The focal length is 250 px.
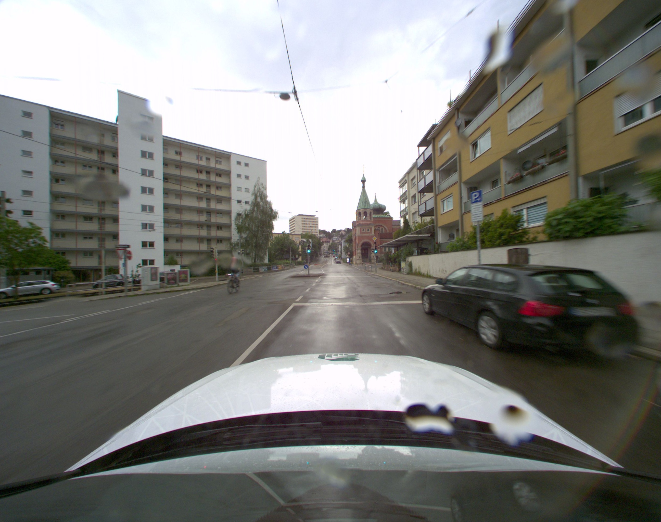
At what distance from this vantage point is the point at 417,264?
70.0 feet

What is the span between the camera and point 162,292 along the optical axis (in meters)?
14.5

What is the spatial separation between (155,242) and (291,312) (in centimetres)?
4132

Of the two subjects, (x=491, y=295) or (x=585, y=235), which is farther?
(x=585, y=235)

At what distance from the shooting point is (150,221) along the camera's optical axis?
3805 centimetres

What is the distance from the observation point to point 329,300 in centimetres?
932

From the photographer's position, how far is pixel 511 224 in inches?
431

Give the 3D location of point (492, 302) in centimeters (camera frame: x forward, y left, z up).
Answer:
(410, -261, -70)

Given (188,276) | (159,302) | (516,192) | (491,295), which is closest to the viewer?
(491,295)

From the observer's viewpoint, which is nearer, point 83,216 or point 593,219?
point 593,219

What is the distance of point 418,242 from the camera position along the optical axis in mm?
29208

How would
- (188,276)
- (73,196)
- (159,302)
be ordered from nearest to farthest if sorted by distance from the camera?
(159,302), (188,276), (73,196)

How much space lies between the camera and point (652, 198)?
474 cm

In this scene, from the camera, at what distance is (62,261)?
34.1m

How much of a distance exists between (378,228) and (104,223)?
6222 centimetres

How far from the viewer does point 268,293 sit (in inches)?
462

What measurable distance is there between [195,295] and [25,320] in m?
5.08

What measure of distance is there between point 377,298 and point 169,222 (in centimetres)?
4965

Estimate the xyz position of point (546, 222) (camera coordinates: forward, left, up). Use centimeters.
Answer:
(807, -690, 118)

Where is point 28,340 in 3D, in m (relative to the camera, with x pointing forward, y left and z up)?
(5.10, 6.31, -1.64)

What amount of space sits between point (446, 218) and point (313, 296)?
17.2m

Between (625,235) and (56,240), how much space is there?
58.2m

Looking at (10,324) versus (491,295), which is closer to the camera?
(491,295)
